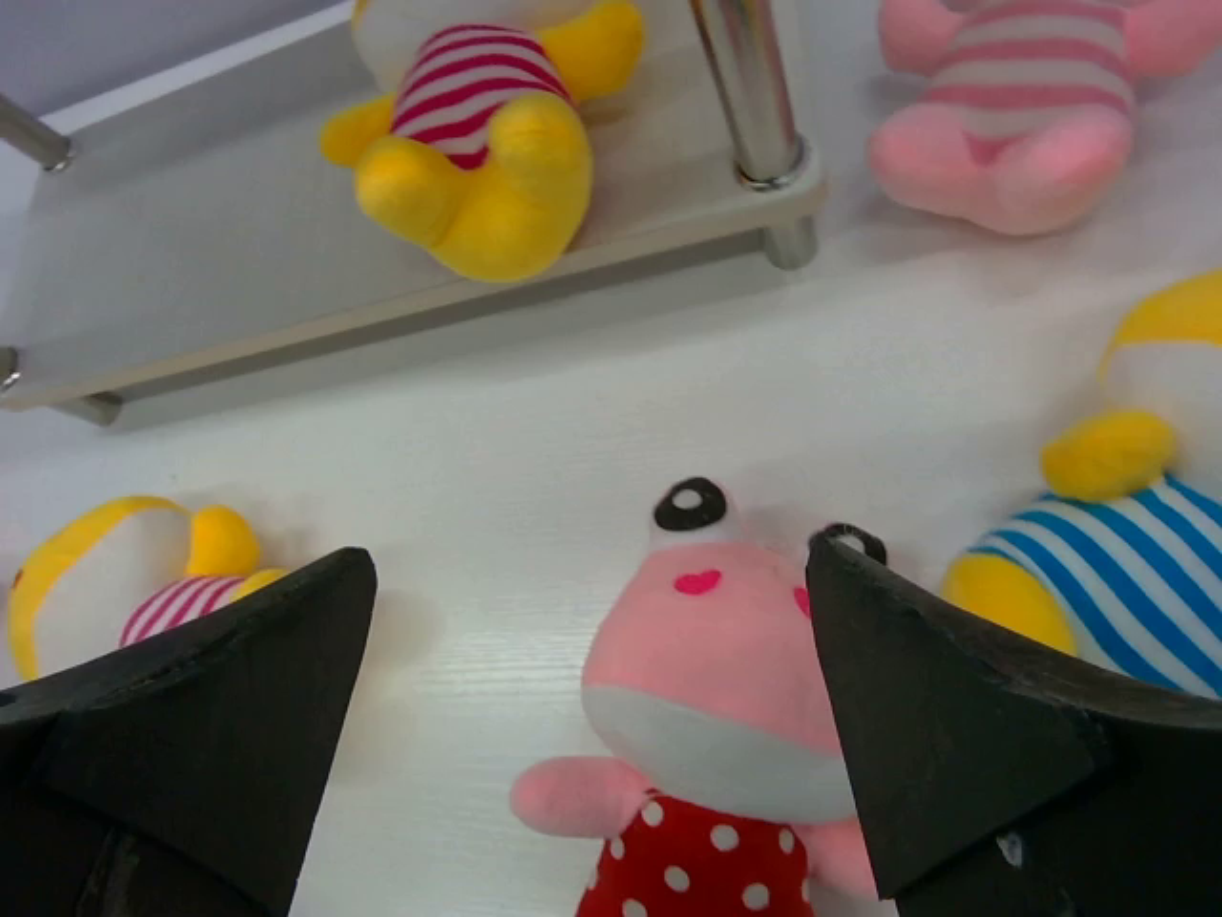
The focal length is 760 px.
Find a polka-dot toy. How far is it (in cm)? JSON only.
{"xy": [684, 860], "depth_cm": 23.2}
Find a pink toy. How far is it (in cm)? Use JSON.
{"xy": [1016, 142], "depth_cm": 27.1}
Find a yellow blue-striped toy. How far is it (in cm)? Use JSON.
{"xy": [1104, 572], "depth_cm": 21.3}
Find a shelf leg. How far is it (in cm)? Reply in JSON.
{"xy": [739, 42], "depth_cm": 23.7}
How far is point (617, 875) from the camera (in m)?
0.24
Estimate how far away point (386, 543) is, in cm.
39.3
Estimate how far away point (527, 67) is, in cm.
28.2
